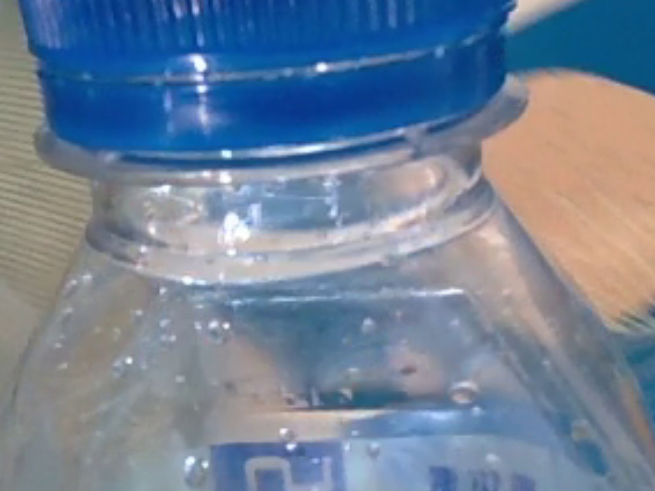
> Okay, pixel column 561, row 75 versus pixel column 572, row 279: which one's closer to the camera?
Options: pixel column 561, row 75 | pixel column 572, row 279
pixel column 561, row 75
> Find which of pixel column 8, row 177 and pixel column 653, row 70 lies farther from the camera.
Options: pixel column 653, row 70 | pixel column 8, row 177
pixel column 653, row 70
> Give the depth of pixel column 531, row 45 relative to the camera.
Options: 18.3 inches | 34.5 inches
18.3 inches
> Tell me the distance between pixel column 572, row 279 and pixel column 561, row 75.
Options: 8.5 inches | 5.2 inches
5.2 inches
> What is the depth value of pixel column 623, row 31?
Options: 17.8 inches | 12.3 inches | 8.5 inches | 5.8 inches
17.8 inches
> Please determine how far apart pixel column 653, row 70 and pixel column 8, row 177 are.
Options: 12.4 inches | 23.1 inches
12.4 inches
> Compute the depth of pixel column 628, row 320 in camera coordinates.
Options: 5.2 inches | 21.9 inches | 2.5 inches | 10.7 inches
21.9 inches
